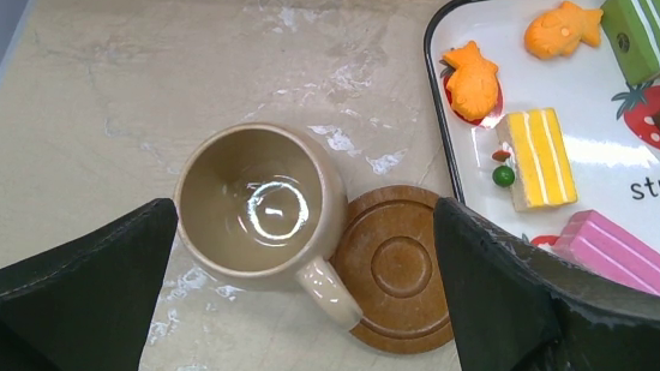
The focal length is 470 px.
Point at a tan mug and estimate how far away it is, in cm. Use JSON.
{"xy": [259, 198], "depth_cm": 33.1}
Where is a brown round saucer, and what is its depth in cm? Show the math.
Pixel: (385, 263)
Edge pixels: (380, 188), (398, 352)
Size in the image = sqrt((398 - 380)**2 + (352 - 188)**2) = 165 px
Actual size ~ 10.6 cm
Distance = focal length * actual size / size in the image = 470 * 10.6 / 165 = 30.2 cm
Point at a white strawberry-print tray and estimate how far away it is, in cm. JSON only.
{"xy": [630, 177], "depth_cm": 32.3}
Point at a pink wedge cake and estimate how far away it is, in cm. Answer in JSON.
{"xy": [593, 243], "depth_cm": 28.6}
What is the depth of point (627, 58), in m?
0.334
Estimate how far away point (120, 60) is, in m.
0.380
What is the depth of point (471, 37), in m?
0.356
